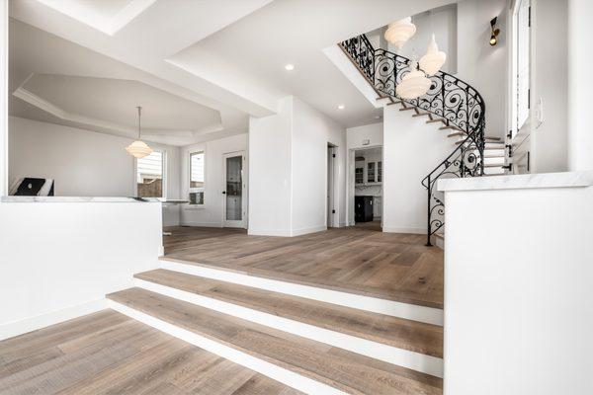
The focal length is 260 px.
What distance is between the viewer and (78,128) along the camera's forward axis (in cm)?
633

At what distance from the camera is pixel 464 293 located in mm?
1062

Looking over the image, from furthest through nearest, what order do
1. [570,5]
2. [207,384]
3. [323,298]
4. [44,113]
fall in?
[44,113], [323,298], [207,384], [570,5]

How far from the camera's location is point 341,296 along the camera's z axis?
6.15ft

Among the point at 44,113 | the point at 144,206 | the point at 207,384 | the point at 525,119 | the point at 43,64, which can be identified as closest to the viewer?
the point at 207,384

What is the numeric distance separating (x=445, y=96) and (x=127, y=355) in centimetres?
702

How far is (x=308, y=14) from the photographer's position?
2.74 m

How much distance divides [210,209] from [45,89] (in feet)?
14.4

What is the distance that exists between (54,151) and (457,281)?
8.07 meters

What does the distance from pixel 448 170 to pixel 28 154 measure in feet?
28.7

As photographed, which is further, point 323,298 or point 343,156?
point 343,156

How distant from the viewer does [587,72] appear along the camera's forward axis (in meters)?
1.04

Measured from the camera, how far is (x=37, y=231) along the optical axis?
6.93 feet

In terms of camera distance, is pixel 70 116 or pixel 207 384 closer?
pixel 207 384

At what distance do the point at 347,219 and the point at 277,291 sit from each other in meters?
5.28

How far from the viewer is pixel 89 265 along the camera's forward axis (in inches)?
95.6

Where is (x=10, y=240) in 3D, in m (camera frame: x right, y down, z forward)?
(-2.19, 0.33, 1.98)

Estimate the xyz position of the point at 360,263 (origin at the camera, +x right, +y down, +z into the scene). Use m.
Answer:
(0.66, 0.68, 2.66)

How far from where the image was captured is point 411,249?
3.48 m

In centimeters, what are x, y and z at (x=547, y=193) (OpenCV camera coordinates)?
(93, -2, 96)

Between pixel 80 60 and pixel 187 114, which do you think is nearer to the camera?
pixel 80 60

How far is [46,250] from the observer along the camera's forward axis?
7.09ft

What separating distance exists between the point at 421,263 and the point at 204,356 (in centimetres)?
215
